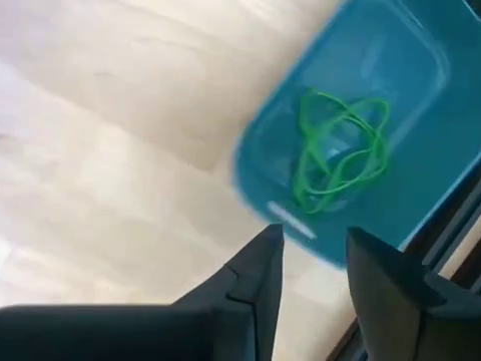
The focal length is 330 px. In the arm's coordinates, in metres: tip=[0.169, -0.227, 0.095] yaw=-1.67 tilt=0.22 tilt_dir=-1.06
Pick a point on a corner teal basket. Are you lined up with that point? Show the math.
Corner teal basket: at (411, 53)
Spot straight below the gripper: (276, 174)
Error right in the picture ~ 0.085 m
Error up in the picture ~ 0.074 m
Picture right, in the arm's axes = (cos(yaw), sin(yaw)) = (cos(-1.67), sin(-1.67)) = (-0.099, -0.995)
Picture up, in the arm's axes = (-sin(yaw), cos(yaw)) = (0.995, -0.099)
Move = error right * picture right + error up * picture up = 0.085 * (-0.099, -0.995) + 0.074 * (0.995, -0.099) = (0.065, -0.092) m
Goal = tip + move = (0.169, -0.227) + (0.065, -0.092) = (0.234, -0.319) m
Distance to move = sqrt(0.065**2 + (-0.092)**2) = 0.113 m
Lined up (within 0.02 m)? 0.113 >= 0.02, so no
